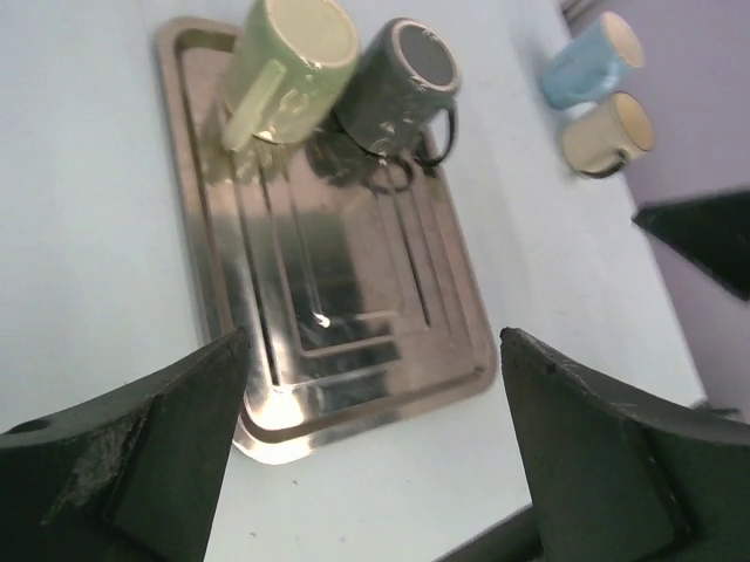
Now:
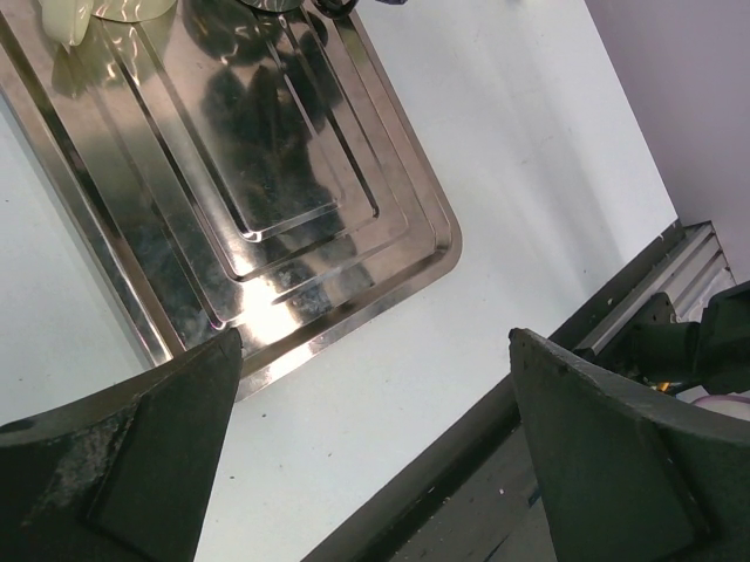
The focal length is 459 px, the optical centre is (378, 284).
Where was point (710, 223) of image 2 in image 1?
[736, 410]
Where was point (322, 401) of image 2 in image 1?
[348, 483]
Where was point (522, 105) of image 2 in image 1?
[566, 264]
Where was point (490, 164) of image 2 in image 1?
[532, 307]
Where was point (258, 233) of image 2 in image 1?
[328, 320]
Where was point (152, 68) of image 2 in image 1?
[282, 177]
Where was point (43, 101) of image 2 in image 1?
[201, 183]
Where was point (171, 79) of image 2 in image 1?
[292, 188]
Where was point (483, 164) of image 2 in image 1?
[525, 306]
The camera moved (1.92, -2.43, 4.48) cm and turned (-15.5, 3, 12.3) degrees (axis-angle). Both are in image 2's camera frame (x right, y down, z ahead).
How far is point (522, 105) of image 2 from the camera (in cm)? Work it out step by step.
Match in image 1: (566, 264)
Lens distortion: small
Without the rotation = (566, 264) rotated by (15.5, -3, -12.3) degrees = (527, 98)
Parallax in y = 98 - 105 = -7 px, too small to triangulate
Estimated depth ≈ 49.6 cm
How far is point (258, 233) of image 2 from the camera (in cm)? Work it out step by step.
Match in image 1: (328, 320)
Lens distortion: small
Without the rotation = (328, 320) rotated by (15.5, -3, -12.3) degrees = (298, 208)
Parallax in x = 298 - 258 = 40 px
Pixels from centre = 298 - 378 = -80 px
Depth = (focal length × move right - pixels from centre × move ahead) / parallax = (459 × 1.92 - (-80) × 4.48) / 40 = (881.28 - (-358.4)) / 40 = 1239.68 / 40 = 31.0 cm
